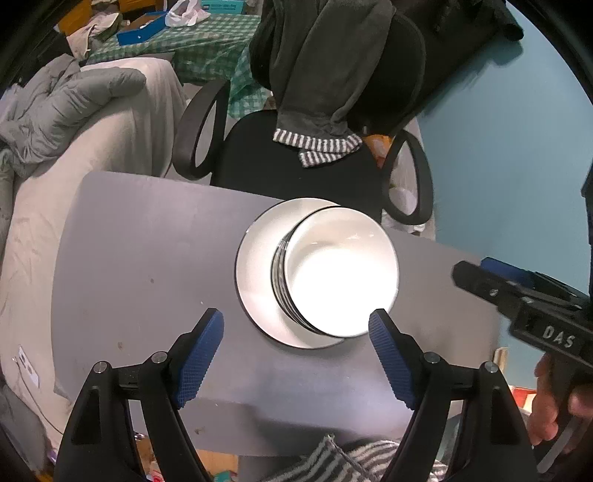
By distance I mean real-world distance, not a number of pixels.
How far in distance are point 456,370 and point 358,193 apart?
1.950 feet

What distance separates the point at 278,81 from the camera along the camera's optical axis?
19.03 inches

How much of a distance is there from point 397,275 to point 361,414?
256 millimetres

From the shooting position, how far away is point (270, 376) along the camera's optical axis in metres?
0.270

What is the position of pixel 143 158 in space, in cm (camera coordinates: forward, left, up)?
(71.9, 61.1, 37.0)

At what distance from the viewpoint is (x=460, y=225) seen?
2.060 ft

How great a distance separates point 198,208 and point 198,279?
9.5cm

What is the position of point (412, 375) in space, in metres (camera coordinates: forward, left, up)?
(0.069, -0.044, -0.047)

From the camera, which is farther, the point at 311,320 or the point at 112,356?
the point at 112,356

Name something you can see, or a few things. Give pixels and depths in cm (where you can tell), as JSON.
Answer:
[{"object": "black office chair", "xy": [297, 167], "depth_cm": 58.5}, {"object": "grey jacket", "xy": [74, 104]}, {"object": "white plate", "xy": [256, 267], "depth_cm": 26.4}, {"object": "grey table", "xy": [148, 241], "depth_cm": 26.1}]

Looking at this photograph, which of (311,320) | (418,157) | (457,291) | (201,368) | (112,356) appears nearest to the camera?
(201,368)

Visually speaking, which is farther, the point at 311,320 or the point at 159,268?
the point at 159,268

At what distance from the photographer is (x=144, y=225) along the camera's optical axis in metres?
0.263

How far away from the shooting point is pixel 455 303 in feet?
1.208

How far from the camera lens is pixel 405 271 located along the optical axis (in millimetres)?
347

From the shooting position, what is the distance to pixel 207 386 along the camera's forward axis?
0.810 ft

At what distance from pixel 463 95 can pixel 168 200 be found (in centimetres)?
101.1

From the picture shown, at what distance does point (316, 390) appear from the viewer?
280 millimetres
